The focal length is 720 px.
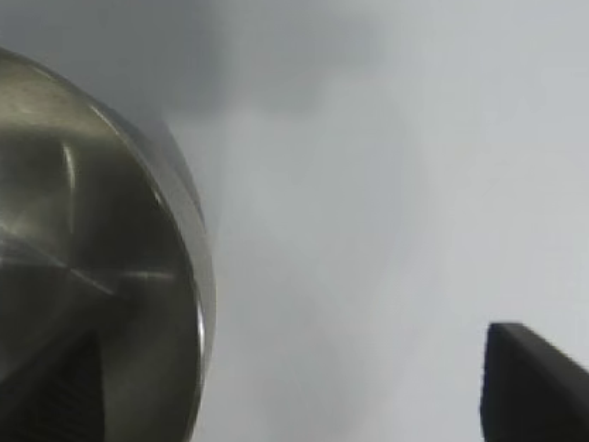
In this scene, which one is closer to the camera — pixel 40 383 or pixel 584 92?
pixel 40 383

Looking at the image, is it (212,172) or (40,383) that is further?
(212,172)

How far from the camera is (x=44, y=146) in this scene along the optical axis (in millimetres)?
327

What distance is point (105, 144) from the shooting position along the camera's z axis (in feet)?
1.06

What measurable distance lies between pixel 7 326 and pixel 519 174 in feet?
0.80

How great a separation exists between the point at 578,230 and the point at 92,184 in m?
0.21

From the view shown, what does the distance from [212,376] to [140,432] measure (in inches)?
1.84

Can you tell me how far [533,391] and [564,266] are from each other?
0.22m

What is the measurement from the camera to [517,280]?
1.020 ft

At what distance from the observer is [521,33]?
304mm

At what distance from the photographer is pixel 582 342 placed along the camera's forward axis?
12.15 inches

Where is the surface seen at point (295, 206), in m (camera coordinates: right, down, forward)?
(0.001, -0.006, 0.324)

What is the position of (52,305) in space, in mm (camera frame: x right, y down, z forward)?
(-114, 40, 341)

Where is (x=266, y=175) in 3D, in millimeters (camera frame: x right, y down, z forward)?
(-13, -20, 325)

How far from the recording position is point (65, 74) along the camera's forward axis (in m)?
0.34

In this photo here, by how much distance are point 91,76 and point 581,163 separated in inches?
8.67

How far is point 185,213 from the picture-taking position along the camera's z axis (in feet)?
0.90

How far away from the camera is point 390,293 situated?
32.0 cm

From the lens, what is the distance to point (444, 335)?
318 mm

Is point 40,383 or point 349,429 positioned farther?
point 349,429

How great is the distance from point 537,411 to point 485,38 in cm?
23.4
